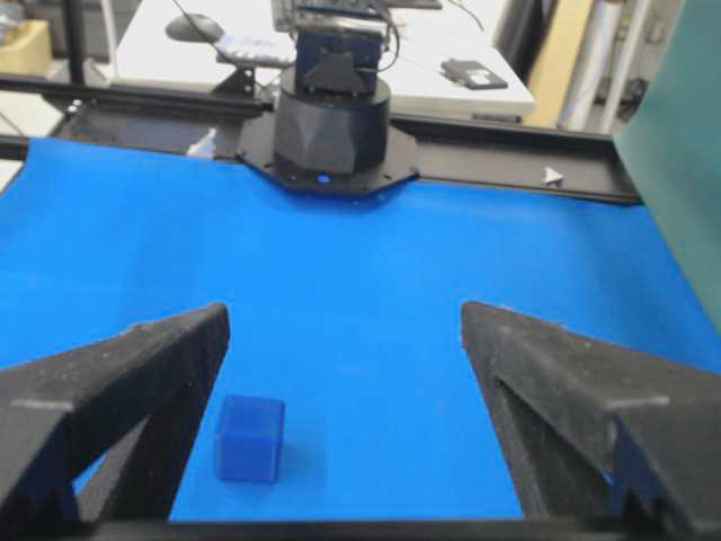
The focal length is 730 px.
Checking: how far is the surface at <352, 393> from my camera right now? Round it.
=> Somewhere near 0.52m.
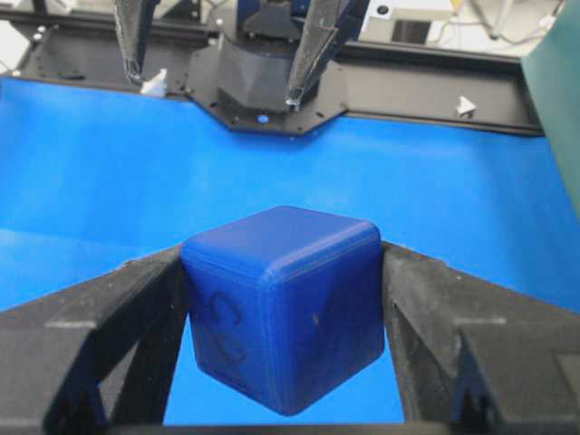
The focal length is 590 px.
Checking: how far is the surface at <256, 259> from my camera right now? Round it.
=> Somewhere near 0.12m.
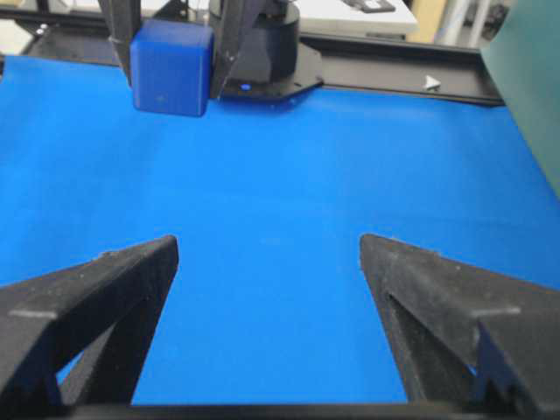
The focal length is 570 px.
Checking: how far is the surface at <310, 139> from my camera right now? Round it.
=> Somewhere near 0.66m.
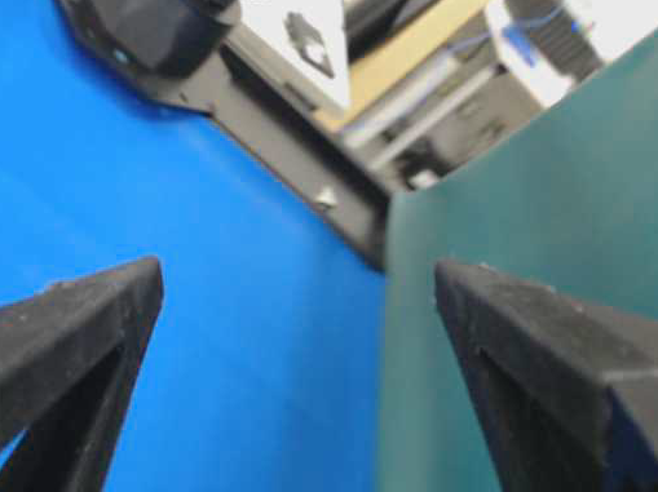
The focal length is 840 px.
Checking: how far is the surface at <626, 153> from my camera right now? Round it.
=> Somewhere near 0.76m.
